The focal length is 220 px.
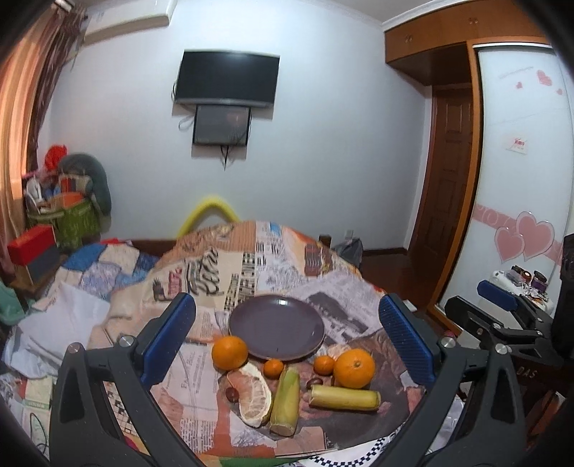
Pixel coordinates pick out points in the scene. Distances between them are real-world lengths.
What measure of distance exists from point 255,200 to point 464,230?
60.41 inches

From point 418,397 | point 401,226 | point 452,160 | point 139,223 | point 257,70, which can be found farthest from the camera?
point 401,226

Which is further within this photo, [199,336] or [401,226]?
[401,226]

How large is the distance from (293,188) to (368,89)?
1.215 metres

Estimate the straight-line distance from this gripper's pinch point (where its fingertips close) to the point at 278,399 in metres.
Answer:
0.232

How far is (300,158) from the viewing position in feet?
5.588

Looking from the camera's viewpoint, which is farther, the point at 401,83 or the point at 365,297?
the point at 401,83

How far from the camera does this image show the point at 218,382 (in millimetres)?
281

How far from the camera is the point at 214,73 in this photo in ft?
3.987

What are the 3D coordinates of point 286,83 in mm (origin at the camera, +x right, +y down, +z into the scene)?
(-13, -1168, 1459)

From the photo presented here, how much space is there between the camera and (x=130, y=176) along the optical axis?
4.360 feet

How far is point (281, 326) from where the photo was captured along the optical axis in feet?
1.486

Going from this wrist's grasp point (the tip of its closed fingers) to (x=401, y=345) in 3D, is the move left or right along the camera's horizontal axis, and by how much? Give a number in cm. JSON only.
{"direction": "right", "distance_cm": 5.5}

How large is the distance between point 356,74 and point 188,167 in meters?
1.677

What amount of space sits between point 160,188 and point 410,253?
2.579 m

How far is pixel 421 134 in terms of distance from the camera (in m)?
1.993

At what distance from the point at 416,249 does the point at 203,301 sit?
236.1 centimetres

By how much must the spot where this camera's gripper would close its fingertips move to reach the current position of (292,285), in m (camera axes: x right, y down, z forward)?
(0.014, 0.125, 0.515)

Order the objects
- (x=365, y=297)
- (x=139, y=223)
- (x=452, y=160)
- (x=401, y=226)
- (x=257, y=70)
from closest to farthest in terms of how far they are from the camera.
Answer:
(x=365, y=297) < (x=257, y=70) < (x=139, y=223) < (x=452, y=160) < (x=401, y=226)

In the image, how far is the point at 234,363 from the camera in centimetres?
29.8

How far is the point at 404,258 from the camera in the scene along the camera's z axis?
2.360 meters

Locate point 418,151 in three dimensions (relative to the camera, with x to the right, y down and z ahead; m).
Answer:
(1.465, -0.906, 2.044)

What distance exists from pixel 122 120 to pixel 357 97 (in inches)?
78.08

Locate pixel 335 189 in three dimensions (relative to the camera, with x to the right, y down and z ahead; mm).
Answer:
(423, -370, 1887)

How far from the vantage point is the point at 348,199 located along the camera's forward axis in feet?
6.432

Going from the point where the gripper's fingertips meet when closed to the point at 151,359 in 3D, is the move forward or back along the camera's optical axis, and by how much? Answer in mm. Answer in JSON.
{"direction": "back", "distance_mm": 67}
